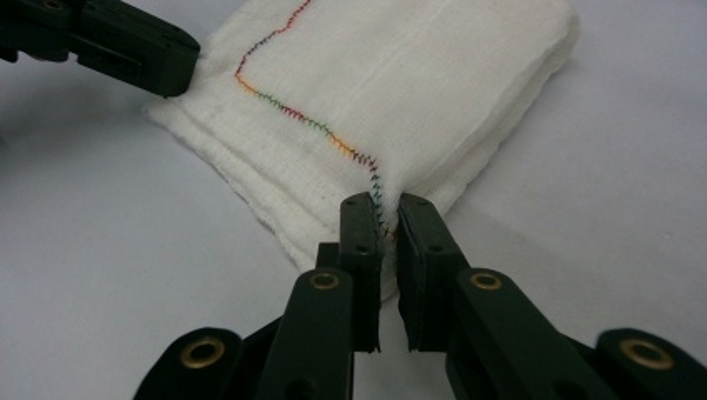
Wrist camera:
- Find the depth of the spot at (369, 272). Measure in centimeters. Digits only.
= 7.1
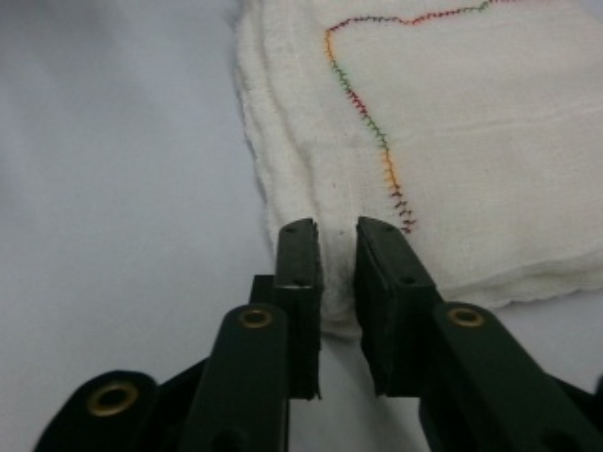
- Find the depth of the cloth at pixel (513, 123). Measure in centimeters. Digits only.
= 12.4
